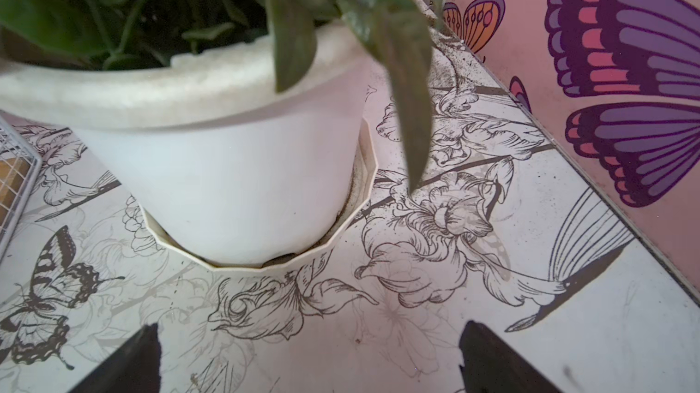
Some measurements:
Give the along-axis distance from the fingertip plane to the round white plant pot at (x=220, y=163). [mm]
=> 28 mm from the fingertips.
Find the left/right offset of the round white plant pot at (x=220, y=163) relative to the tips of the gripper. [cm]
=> Looks like 3.0 cm to the left.
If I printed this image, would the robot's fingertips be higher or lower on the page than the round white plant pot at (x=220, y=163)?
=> The robot's fingertips are lower in the image.
